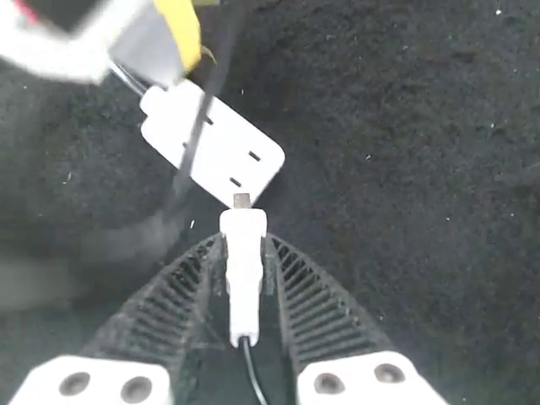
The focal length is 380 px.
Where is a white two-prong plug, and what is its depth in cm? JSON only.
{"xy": [243, 279], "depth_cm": 11.9}
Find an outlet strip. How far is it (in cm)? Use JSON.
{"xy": [212, 148], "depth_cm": 15.0}
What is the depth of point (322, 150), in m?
0.16
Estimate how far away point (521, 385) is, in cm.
15.8
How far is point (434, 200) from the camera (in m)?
0.16
